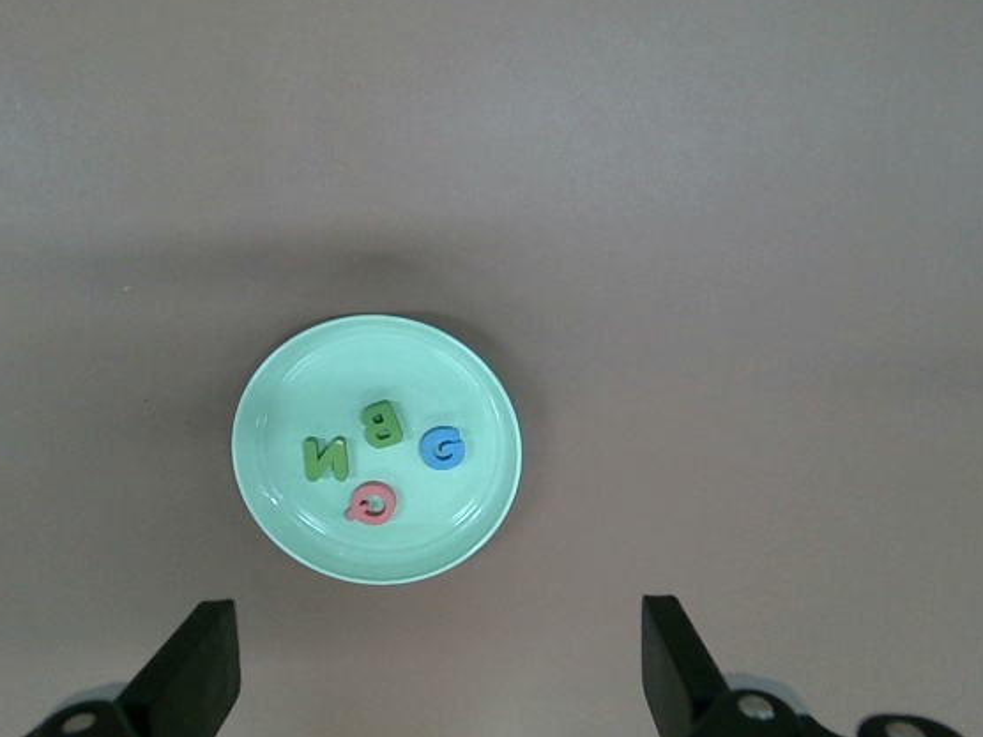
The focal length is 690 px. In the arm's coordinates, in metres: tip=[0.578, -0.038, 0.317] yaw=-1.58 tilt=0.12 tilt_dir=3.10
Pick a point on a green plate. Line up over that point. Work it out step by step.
Green plate: at (269, 446)
Going straight down, the gripper lands at: (465, 345)
Offset right in the image ~ -0.140 m
Offset up in the image ~ -0.074 m
Image right, in the arm's axes = (cos(yaw), sin(yaw)) = (cos(-1.58), sin(-1.58)) = (-0.009, -1.000)
Image up, in the arm's axes = (-sin(yaw), cos(yaw)) = (1.000, -0.009)
Move = offset right * image right + offset up * image up = -0.140 * (-0.009, -1.000) + (-0.074) * (1.000, -0.009) = (-0.073, 0.141) m
New position = tip + move = (0.578, -0.038) + (-0.073, 0.141) = (0.505, 0.103) m
Distance to move = sqrt((-0.073)**2 + 0.141**2) = 0.159 m
Lined up before the move (within 0.02 m)? 0.159 >= 0.02, so no
